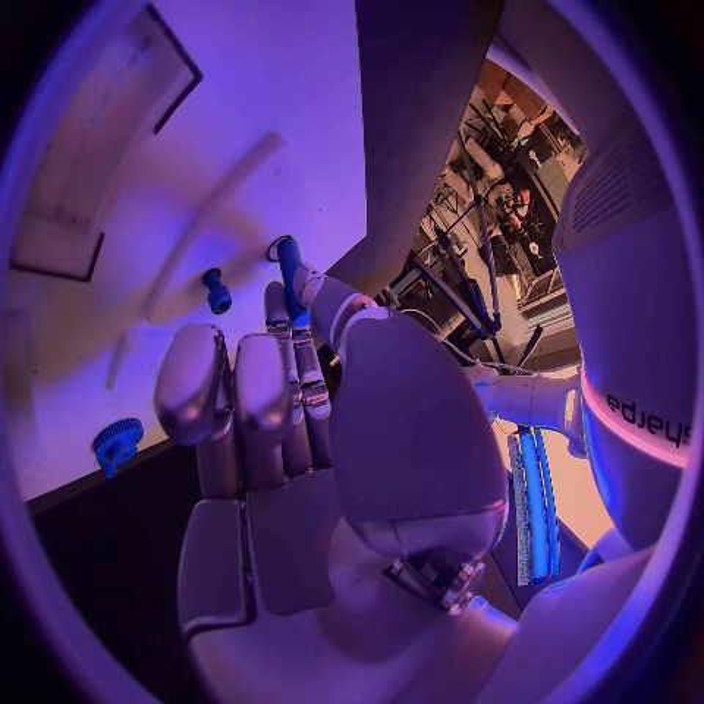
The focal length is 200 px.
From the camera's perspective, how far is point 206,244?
0.083m

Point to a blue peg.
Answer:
(289, 276)

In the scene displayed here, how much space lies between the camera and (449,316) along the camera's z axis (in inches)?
54.49

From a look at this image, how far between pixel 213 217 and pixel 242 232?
0.073ft

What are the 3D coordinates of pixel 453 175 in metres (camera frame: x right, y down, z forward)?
(1.352, -1.784, 1.899)

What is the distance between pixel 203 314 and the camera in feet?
0.394

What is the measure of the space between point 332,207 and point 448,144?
16.8cm

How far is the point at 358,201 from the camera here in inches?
6.43

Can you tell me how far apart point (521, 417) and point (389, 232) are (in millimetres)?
419

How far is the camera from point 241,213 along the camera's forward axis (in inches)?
3.44

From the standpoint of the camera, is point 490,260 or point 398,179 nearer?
point 398,179

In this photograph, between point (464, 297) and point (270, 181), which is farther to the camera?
point (464, 297)

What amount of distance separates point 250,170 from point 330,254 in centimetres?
13.9

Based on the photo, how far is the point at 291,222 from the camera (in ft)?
0.403

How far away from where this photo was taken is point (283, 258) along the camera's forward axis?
123mm

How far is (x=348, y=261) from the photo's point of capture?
0.867 ft

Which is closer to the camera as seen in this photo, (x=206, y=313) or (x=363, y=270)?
(x=206, y=313)

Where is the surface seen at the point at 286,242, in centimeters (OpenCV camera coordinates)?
(-4.2, -6.0, 12.5)
